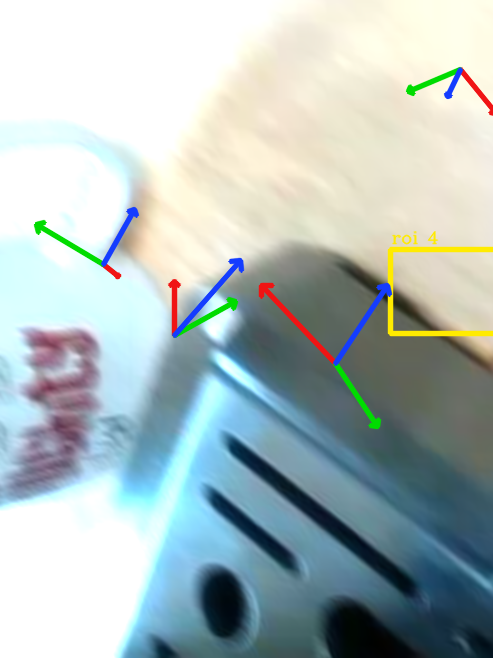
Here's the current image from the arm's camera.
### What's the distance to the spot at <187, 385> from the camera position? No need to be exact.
Roughly 0.38 meters.

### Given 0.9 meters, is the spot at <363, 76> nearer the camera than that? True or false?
True

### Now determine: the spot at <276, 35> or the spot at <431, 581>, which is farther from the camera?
It's the spot at <276, 35>.

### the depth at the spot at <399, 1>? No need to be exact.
0.38 meters or so.

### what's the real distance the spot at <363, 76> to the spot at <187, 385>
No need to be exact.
Estimated: 0.10 meters.

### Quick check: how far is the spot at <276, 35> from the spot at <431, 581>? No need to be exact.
They're about 0.17 meters apart.

